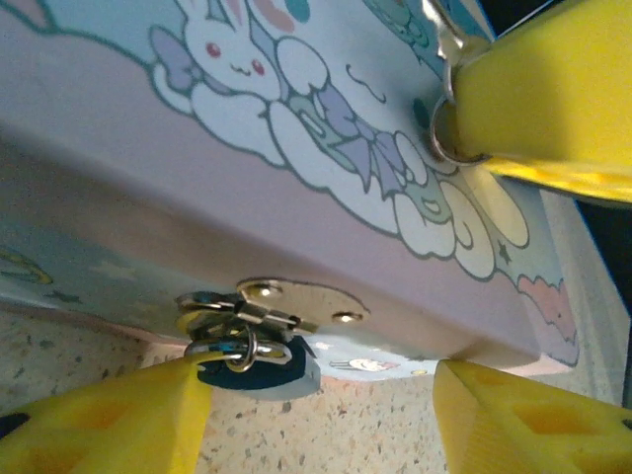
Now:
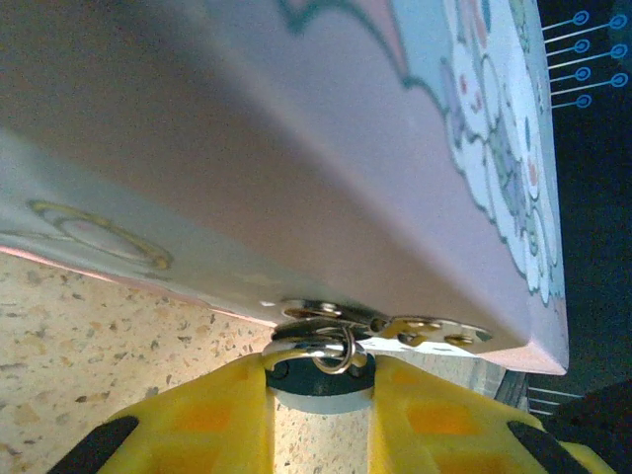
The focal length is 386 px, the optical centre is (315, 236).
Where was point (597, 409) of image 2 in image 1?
out of view
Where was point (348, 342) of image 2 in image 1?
moved
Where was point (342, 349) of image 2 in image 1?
moved
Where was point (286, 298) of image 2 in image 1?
moved
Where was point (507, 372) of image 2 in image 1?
[630, 352]
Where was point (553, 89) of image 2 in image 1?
hidden
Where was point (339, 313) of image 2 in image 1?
moved
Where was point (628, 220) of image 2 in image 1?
out of view
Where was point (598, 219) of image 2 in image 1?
out of view
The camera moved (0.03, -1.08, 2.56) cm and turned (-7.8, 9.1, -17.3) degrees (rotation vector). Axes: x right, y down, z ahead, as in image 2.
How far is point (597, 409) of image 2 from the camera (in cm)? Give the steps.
In image 1: out of view, so can't triangulate
Estimated depth ~ 15.0 cm
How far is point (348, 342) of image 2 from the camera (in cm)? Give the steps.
In image 1: it moved, so can't triangulate
Estimated depth ~ 7.8 cm
